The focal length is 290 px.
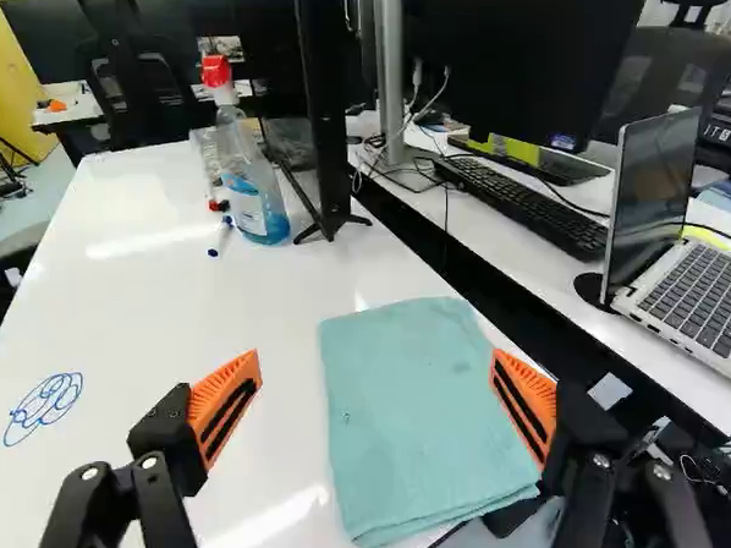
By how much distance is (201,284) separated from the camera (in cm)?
45.5

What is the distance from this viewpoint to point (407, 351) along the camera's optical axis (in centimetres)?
33.8

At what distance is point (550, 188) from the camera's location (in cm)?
66.6

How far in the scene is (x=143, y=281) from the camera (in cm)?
46.2

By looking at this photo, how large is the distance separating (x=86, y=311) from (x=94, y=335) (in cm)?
6.2

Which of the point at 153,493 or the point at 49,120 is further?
the point at 49,120

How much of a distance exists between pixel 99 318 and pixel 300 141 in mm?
374

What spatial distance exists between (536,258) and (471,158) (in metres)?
0.401

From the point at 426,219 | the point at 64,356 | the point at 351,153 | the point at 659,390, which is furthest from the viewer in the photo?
the point at 351,153

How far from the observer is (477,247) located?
51.2 cm

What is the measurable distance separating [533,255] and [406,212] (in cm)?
26.4

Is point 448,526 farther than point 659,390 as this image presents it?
No

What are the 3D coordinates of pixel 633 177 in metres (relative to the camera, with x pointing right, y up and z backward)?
(0.326, 0.116, -0.349)

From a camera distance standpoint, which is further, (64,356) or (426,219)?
(426,219)

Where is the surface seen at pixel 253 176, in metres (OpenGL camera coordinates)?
(-0.173, 0.150, -0.469)

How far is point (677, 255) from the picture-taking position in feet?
1.513

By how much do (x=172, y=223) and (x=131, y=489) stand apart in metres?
0.612

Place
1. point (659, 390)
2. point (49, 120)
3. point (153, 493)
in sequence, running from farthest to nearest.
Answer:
point (49, 120)
point (659, 390)
point (153, 493)

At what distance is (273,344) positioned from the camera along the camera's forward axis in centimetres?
36.4

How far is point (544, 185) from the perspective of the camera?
2.309 feet

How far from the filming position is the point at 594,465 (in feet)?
0.312

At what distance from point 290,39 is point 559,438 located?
17.11 inches

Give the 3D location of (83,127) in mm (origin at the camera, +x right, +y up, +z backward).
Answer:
(-1233, 639, -1317)
